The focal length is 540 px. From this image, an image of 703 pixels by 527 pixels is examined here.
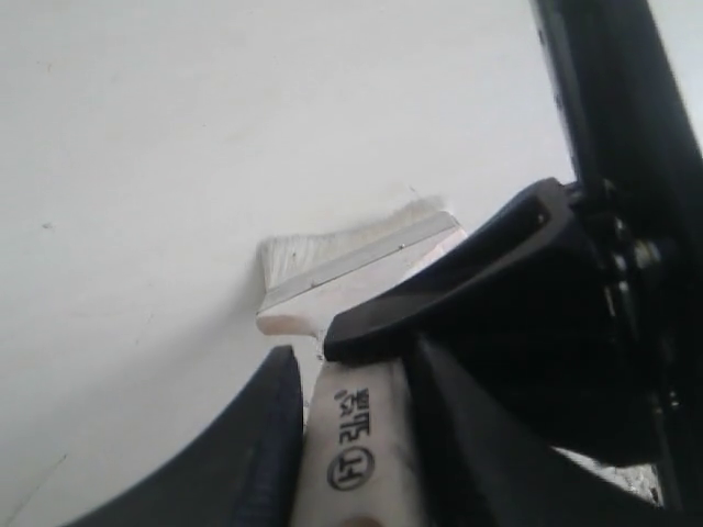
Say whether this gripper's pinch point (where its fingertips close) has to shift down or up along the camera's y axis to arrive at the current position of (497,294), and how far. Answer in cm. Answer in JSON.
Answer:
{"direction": "up", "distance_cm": 2.1}

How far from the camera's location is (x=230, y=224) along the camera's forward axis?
11.14 inches

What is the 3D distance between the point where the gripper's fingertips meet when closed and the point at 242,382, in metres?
0.157

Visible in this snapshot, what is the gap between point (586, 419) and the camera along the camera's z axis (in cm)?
11.1

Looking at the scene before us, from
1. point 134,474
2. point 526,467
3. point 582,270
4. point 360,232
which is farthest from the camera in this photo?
point 360,232

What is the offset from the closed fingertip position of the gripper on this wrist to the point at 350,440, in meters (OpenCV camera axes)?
(-0.001, 0.002, -0.028)

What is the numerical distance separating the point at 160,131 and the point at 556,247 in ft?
0.801

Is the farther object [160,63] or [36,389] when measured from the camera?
[160,63]

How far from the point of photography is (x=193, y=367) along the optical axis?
261mm

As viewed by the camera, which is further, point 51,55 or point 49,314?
point 51,55

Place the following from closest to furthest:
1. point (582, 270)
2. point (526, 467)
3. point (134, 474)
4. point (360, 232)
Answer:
point (526, 467) < point (582, 270) < point (134, 474) < point (360, 232)

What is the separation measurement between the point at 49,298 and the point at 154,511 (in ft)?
0.764

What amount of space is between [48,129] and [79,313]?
3.91 inches

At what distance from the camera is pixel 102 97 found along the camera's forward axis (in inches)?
11.52

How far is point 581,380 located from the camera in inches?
4.24

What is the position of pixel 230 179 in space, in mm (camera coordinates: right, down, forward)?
(-64, -32, 290)

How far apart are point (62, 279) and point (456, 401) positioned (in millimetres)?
236

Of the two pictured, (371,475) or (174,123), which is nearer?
(371,475)

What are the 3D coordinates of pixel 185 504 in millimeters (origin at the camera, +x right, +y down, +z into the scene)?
(-19, 31, 64)

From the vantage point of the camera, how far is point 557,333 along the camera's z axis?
0.106 m

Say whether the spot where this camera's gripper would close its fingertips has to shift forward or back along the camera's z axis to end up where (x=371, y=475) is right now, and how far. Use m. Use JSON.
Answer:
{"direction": "back", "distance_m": 0.036}

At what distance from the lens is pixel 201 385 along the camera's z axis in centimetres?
25.9

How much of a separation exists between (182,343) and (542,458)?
0.220 m

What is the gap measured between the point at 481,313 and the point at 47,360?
0.224 m

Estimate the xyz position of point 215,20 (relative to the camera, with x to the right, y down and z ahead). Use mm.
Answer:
(-77, -126, 315)

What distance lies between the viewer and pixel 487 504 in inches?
2.44

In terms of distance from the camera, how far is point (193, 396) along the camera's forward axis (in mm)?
258
